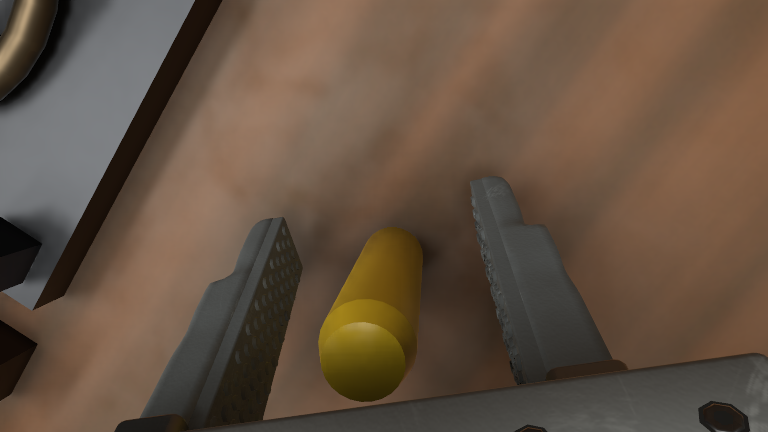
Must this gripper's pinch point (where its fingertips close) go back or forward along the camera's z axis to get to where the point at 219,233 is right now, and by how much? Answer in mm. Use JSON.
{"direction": "forward", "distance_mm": 20}

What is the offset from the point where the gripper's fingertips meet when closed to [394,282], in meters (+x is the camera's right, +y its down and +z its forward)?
(0.003, 0.012, -0.041)

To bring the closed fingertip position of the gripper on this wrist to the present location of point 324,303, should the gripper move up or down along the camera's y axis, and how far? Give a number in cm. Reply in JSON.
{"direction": "down", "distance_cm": 2.7}

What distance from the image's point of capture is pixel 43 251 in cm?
16.5

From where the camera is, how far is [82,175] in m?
0.16

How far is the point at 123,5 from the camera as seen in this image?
5.84 inches

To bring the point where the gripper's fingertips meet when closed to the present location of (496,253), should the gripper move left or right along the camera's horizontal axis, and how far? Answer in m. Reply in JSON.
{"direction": "right", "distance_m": 0.026}

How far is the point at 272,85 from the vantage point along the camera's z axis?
163 millimetres

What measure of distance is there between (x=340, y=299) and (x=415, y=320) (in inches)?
0.64

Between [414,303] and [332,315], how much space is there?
0.02m

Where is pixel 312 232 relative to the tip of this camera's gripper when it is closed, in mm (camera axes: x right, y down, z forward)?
(-24, 3, 17)

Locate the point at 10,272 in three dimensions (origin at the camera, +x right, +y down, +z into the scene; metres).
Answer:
(-0.116, 0.018, 0.158)

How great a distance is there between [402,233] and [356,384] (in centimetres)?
7.2

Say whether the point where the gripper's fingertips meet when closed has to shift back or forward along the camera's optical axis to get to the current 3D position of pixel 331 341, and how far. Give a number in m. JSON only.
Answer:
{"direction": "back", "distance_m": 0.060}

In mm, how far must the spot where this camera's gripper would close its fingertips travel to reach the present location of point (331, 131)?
36

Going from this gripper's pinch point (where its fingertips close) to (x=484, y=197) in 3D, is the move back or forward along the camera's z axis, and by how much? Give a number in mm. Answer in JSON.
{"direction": "back", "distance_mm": 19}

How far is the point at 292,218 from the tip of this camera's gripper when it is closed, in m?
0.03

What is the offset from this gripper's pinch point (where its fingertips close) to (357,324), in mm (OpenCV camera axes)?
(-4, 17, -61)

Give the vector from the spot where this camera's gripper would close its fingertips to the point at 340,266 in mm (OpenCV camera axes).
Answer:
(-14, 14, 18)

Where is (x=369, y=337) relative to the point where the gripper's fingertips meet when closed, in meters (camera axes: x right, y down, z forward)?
(-0.002, 0.019, -0.061)
